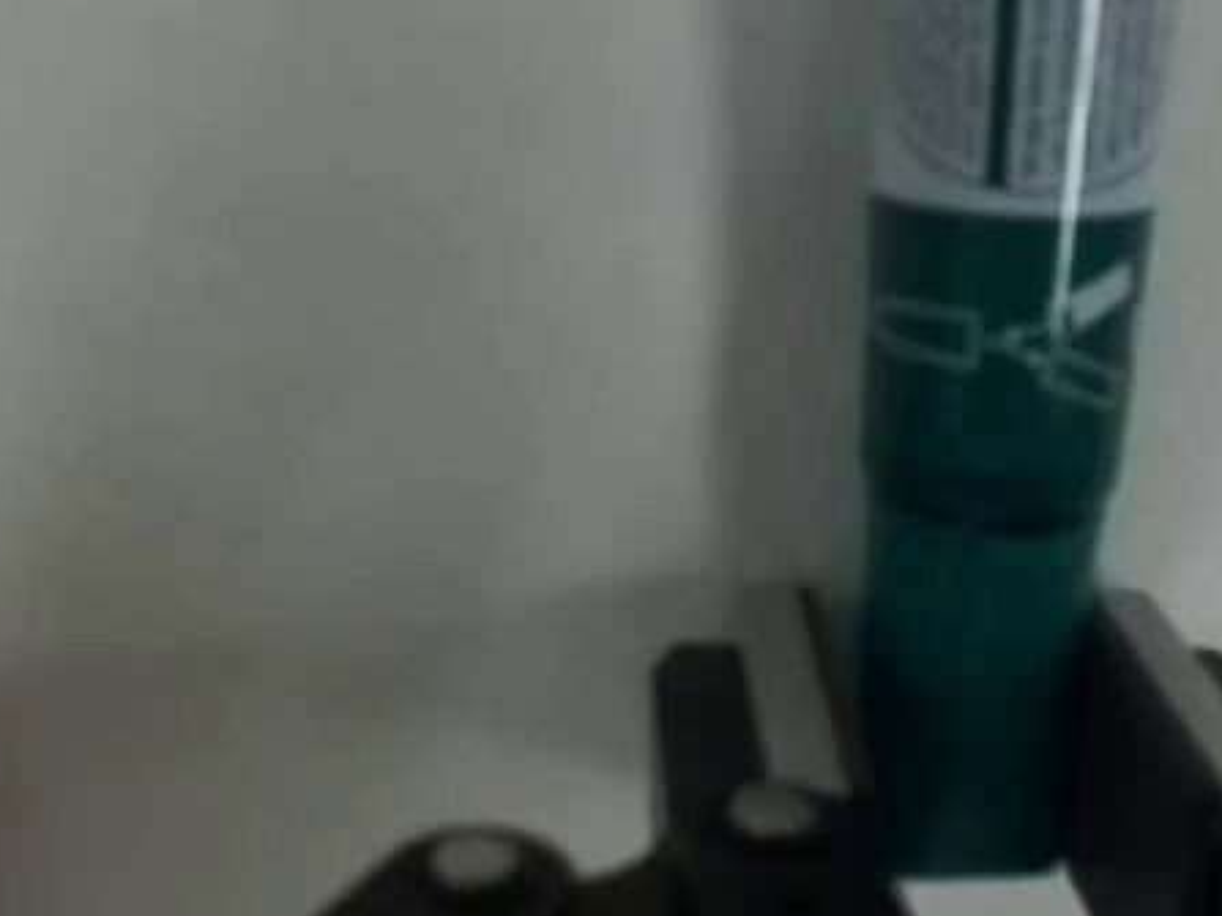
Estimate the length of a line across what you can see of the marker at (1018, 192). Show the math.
Real span ≈ 1.9 cm
Edges: (873, 186), (1152, 198)
Apparent span = √((1152 - 873)² + (198 - 186)²) = 279 px
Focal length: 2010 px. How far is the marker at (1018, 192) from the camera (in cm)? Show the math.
Distance from the camera = focal length · real span / apparent span = 2010 · 1.9 / 279 = 13.7 cm
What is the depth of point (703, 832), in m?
0.128
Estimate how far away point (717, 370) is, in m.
0.159
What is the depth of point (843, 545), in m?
0.163
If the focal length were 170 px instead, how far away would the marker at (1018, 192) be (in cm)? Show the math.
Distance from the camera = focal length · real span / apparent span = 170 · 1.9 / 279 = 1.2 cm
